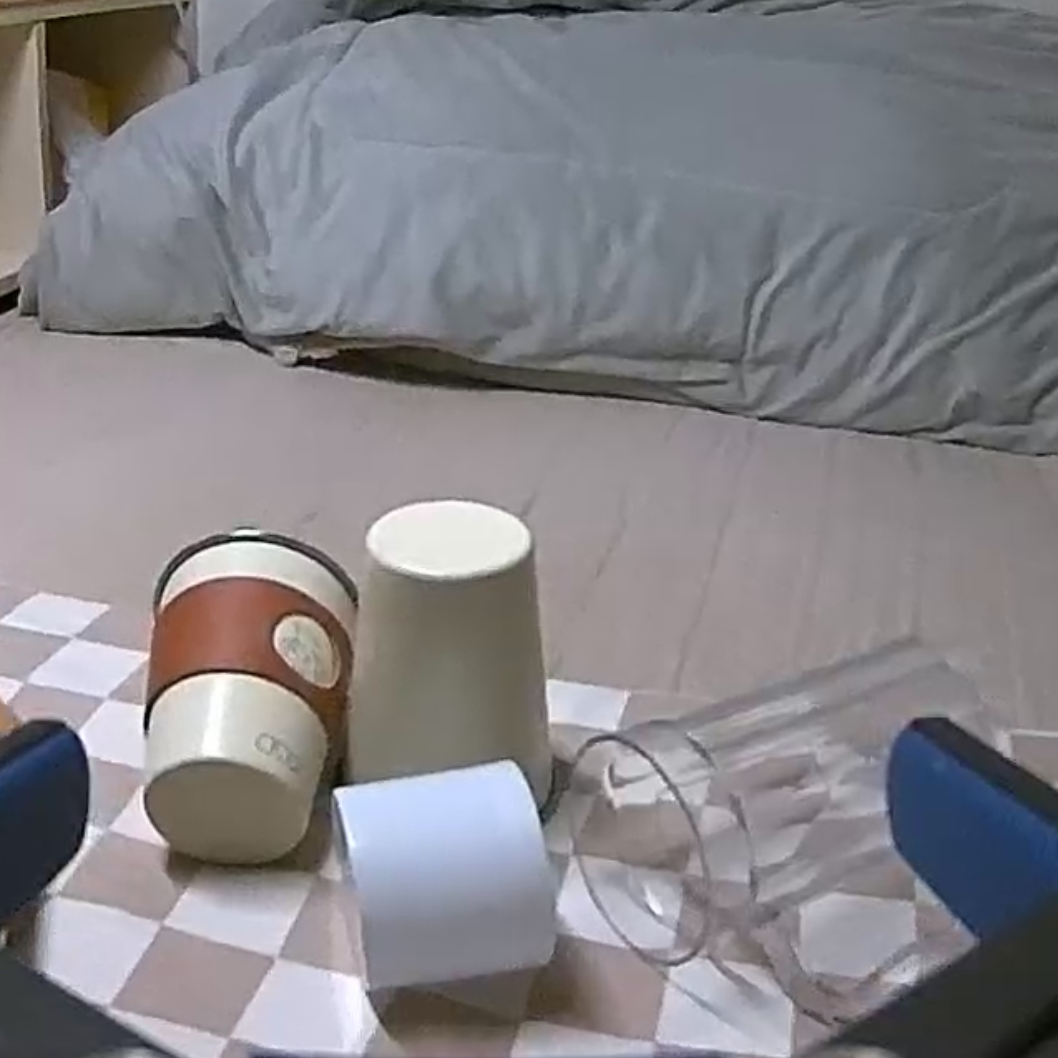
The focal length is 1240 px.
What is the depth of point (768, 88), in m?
1.105
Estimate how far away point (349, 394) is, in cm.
102.1
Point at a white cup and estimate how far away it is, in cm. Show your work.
Position in the image: (449, 864)
Opposite edges: (352, 892), (549, 859)
Size in the image = √((549 - 352)² + (892 - 859)²) = 200 px
Actual size ≈ 5.5 cm
Distance from the camera = focal length × actual size / size in the image = 1240 × 5.5 / 200 = 34.1 cm
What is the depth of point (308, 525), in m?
0.792
